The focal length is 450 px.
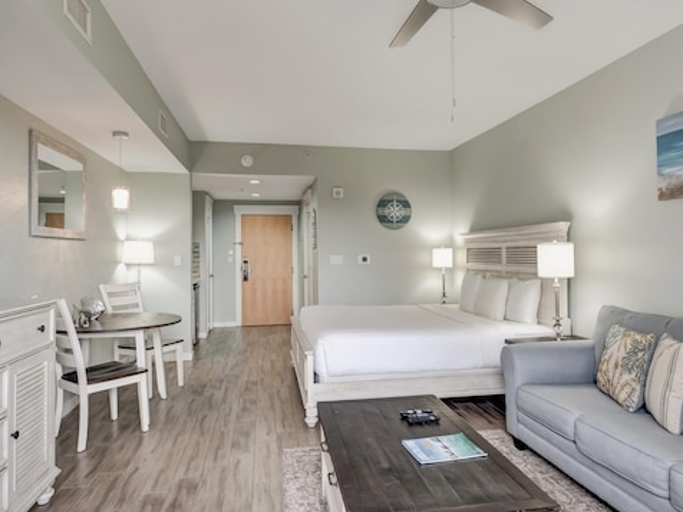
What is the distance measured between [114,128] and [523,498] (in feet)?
11.3

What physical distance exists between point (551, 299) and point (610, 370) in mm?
1296

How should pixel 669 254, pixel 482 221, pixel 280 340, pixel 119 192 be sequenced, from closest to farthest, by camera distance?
pixel 669 254, pixel 119 192, pixel 482 221, pixel 280 340

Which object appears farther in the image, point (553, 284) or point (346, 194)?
point (346, 194)

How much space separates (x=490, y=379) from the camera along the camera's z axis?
3.37 m

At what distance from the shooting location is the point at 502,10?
6.49 feet

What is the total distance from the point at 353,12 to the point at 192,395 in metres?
3.25

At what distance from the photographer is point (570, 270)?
3.20m

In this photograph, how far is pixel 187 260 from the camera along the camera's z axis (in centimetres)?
518

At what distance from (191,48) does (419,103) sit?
1981 millimetres

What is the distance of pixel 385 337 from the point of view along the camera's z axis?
3263 mm

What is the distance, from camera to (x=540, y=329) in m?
3.49

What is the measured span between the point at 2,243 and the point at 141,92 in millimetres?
1320

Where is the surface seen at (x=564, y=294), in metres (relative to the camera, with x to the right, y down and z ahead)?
(1.78, 0.31, 3.50)

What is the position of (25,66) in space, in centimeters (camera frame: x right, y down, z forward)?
(-156, -94, 228)

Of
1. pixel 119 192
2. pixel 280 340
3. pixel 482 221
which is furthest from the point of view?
pixel 280 340

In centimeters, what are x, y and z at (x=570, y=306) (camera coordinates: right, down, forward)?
(185, 41, 354)

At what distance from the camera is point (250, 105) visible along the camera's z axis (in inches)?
156

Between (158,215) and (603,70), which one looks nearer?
(603,70)

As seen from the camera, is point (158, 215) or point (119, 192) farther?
point (158, 215)

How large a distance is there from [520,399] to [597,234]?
1422 millimetres

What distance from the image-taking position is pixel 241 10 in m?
2.46

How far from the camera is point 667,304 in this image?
104 inches
